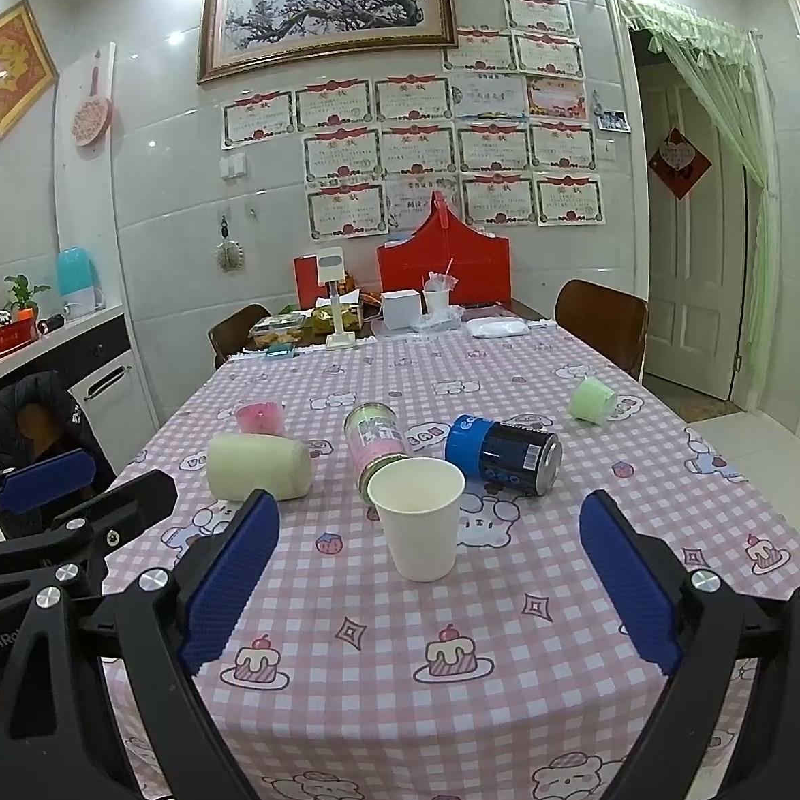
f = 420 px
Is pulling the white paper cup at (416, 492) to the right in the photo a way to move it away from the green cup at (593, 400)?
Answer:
no
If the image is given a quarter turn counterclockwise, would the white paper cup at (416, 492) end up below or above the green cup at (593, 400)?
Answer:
below
